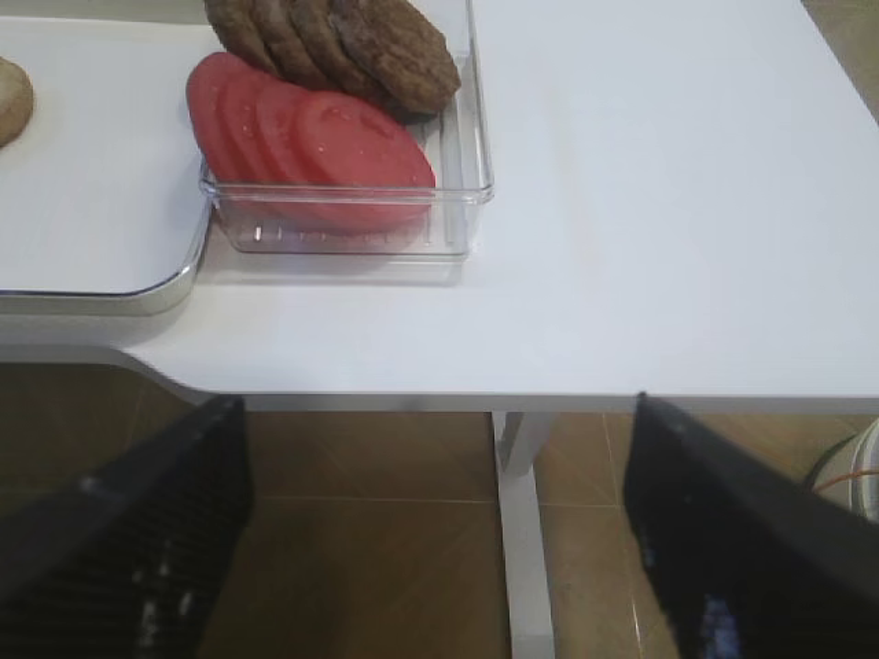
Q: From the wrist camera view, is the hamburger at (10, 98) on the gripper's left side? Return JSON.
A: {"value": true}
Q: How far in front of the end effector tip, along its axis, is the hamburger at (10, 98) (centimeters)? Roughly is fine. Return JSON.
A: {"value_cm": 27}
